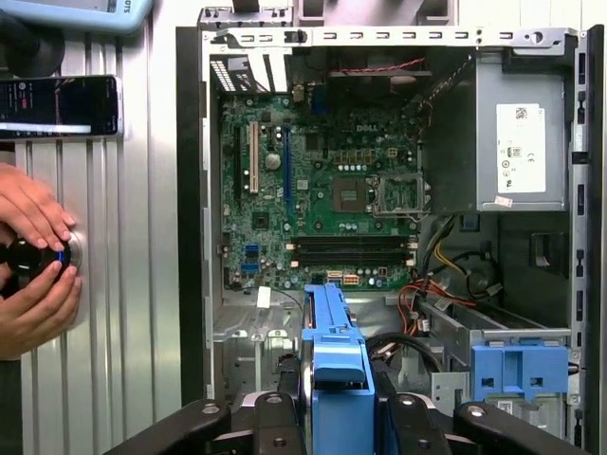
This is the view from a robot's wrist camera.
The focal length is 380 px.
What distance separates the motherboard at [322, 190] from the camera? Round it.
The camera is 0.47 m from the motherboard at [322, 190].
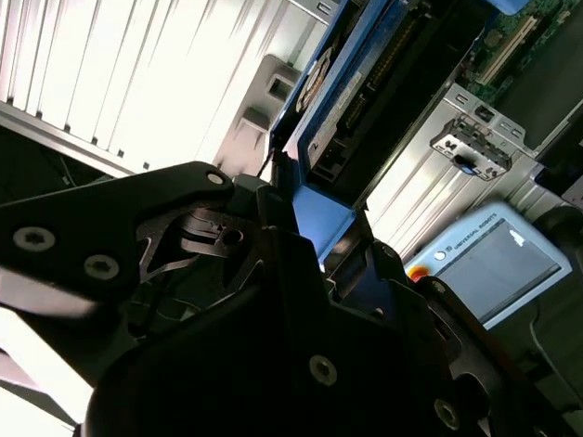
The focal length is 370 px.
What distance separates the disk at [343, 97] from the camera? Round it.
The camera is 0.13 m from the disk at [343, 97].
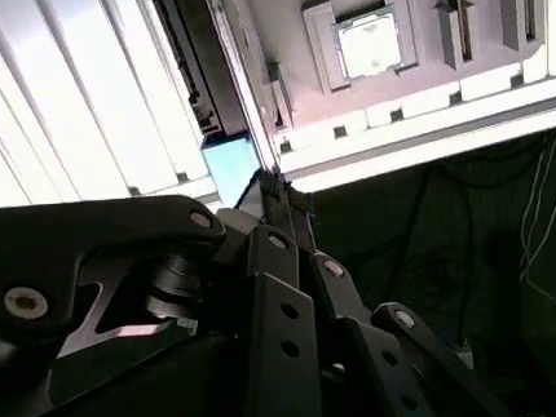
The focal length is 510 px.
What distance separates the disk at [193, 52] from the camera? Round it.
The camera is 0.19 m from the disk at [193, 52].
